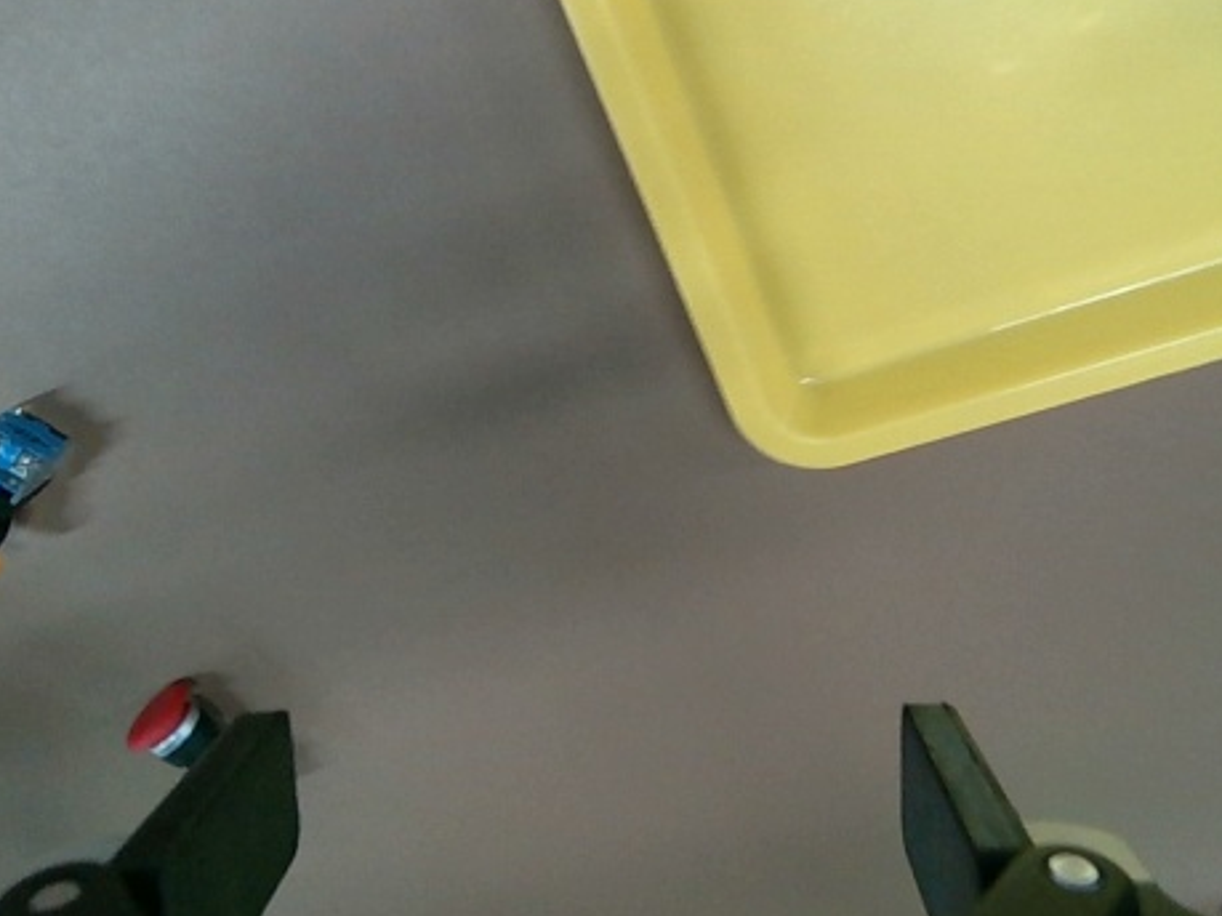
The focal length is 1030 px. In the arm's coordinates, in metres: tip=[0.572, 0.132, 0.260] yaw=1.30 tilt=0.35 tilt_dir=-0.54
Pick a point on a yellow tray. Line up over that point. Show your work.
Yellow tray: pixel (1047, 54)
Spot straight below the gripper: (692, 225)
Offset right in the picture ≈ 0.126 m
Offset up in the picture ≈ 0.059 m
Picture right, in the arm's axes = (cos(yaw), sin(yaw)) = (cos(1.30), sin(1.30)) = (0.267, 0.964)
Picture up, in the arm's axes = (-sin(yaw), cos(yaw)) = (-0.964, 0.267)
Move = offset right * picture right + offset up * picture up = 0.126 * (0.267, 0.964) + 0.059 * (-0.964, 0.267) = (-0.023, 0.137) m
New position = tip + move = (0.572, 0.132) + (-0.023, 0.137) = (0.549, 0.269) m
Distance to move = sqrt((-0.023)^2 + 0.137^2) = 0.139 m
Lined up to begin with (within 0.02 m)? 0.139 >= 0.02, so no
